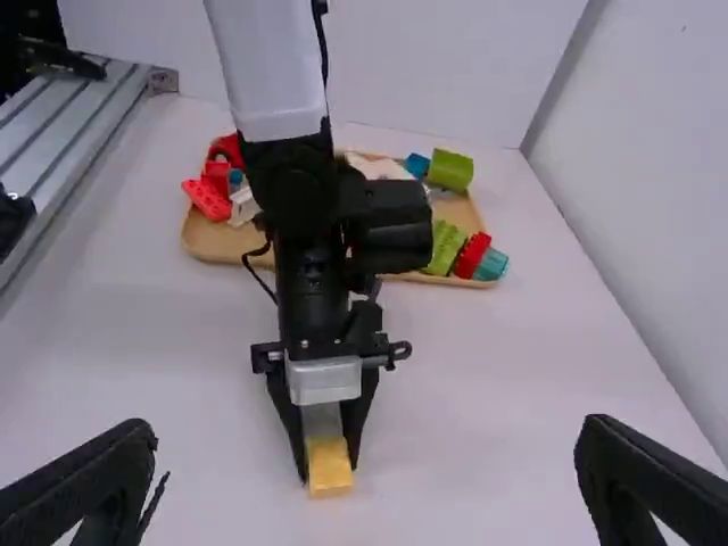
Find the true width of the yellow block. I need it in centimeters.
3.0

depth of the yellow block
I need it in centimeters.
33.1

